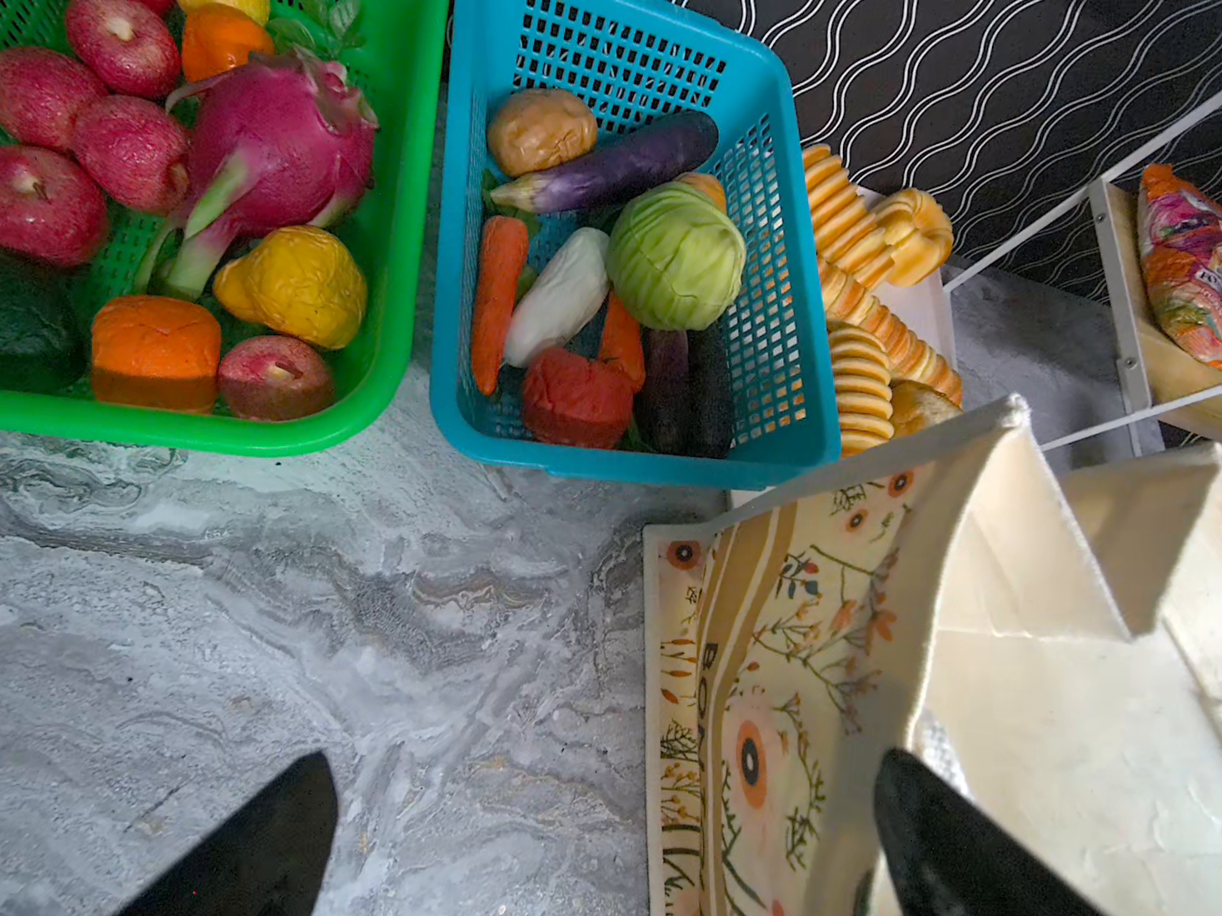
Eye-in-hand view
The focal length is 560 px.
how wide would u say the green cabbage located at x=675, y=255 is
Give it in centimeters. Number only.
9.3

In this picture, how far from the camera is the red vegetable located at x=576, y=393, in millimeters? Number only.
355

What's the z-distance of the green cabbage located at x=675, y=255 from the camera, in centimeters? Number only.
36.6

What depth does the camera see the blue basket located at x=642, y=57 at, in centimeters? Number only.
45.2

